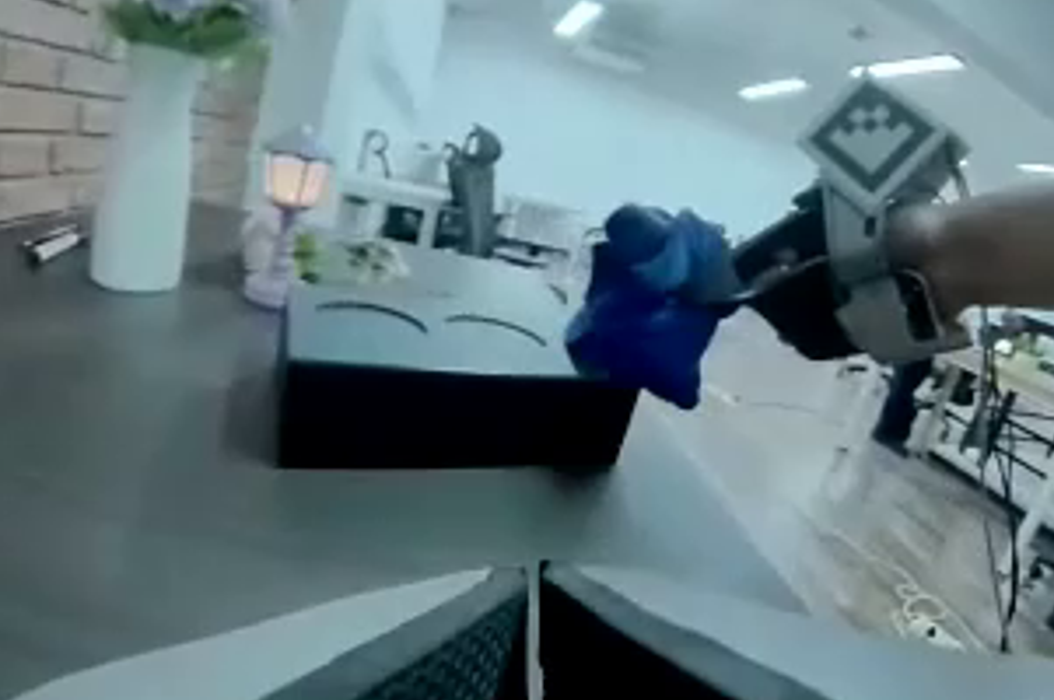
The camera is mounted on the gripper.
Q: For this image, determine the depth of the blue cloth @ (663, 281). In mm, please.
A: 329 millimetres
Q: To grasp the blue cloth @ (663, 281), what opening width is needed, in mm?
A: 92 millimetres
